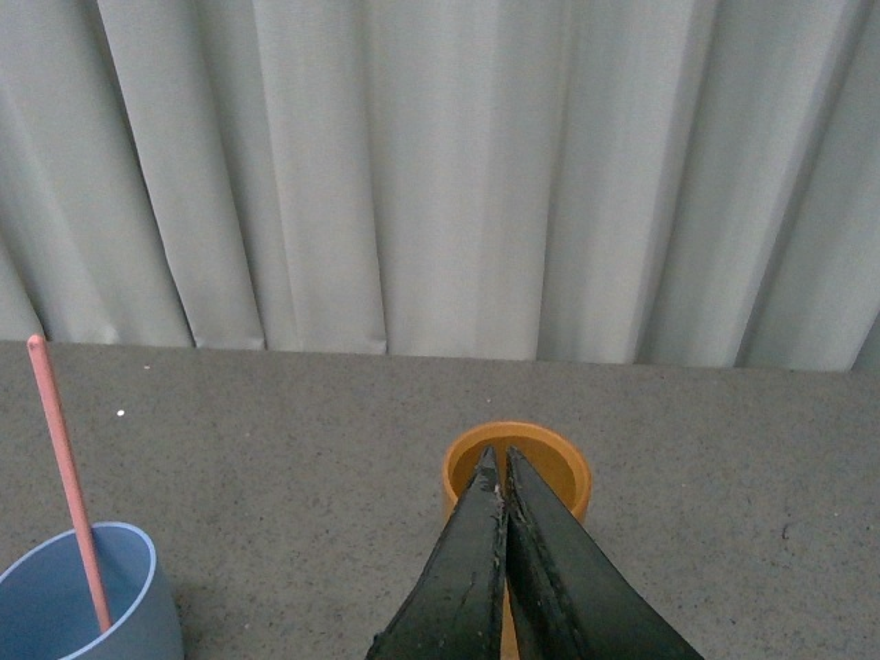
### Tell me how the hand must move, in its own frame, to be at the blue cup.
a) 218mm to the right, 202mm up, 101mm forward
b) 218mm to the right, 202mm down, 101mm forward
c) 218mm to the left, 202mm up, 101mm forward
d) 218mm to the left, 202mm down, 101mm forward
d

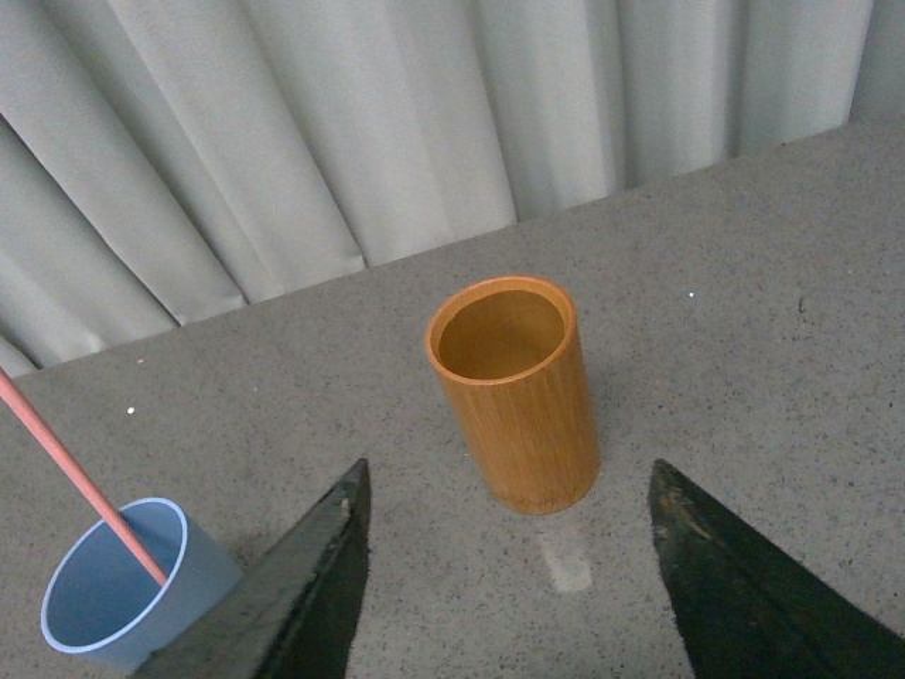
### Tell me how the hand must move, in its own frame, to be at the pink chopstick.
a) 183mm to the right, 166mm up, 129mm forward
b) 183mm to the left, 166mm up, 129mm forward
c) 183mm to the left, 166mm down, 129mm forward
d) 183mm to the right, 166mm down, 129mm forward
c

